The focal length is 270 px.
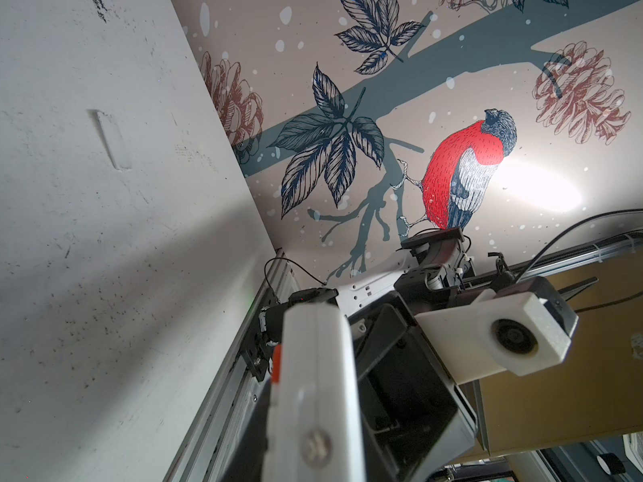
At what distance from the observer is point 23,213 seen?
0.635 ft

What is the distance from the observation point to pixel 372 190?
736 mm

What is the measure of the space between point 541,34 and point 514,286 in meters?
0.724

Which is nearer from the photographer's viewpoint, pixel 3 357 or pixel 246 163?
pixel 3 357

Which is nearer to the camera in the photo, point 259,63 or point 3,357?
point 3,357

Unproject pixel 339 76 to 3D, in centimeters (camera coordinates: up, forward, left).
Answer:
(37.5, 65.7, -4.3)

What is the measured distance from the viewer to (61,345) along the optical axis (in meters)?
0.194

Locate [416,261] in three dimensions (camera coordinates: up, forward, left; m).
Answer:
(-0.036, 0.535, -0.180)

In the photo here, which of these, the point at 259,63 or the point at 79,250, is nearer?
the point at 79,250

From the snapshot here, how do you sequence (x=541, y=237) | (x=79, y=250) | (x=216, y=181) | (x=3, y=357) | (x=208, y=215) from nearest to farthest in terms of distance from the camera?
(x=3, y=357) → (x=79, y=250) → (x=208, y=215) → (x=216, y=181) → (x=541, y=237)

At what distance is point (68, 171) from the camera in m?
0.238

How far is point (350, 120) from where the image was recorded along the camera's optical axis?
68.5 cm

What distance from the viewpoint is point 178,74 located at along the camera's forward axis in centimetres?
50.8

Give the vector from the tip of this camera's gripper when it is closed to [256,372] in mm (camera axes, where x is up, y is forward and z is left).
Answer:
(-151, 347, 101)

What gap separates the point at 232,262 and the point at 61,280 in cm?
29.0

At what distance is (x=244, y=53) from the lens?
0.656 m

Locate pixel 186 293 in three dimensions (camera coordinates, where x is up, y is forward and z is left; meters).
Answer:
(-0.064, 0.346, 0.177)

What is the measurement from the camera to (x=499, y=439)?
85.4 centimetres

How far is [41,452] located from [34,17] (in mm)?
363

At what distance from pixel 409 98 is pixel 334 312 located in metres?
0.717

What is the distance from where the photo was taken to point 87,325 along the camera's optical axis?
0.216m

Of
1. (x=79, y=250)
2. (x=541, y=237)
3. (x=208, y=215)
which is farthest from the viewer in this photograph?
(x=541, y=237)

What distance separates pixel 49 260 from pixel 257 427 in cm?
24.0

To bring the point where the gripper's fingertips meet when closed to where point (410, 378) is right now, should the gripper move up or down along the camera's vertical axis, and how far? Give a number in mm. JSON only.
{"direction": "down", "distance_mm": 39}

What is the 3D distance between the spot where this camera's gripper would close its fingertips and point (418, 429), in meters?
0.126

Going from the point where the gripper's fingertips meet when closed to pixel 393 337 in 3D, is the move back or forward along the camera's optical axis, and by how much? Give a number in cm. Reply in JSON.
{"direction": "forward", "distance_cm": 8.6}

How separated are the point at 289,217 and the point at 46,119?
22.44 inches
